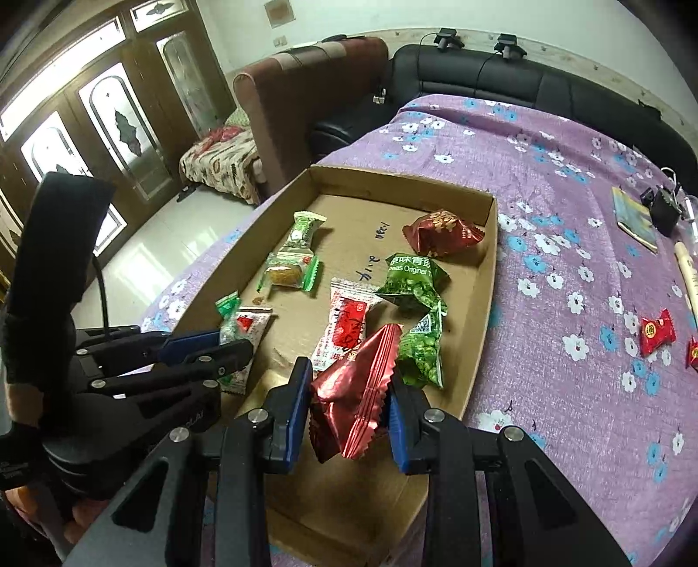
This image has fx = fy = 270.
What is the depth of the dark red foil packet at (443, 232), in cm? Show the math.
Actual span ≈ 3.6 cm
Edges: (435, 211), (451, 253)
Apparent span = √((451 - 435)² + (253 - 211)²) = 45 px
Depth = focal length · actual span / apparent span = 270 · 3.6 / 45 = 21.6 cm
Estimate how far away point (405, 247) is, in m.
0.23
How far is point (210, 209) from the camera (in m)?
1.91
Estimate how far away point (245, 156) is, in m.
1.38
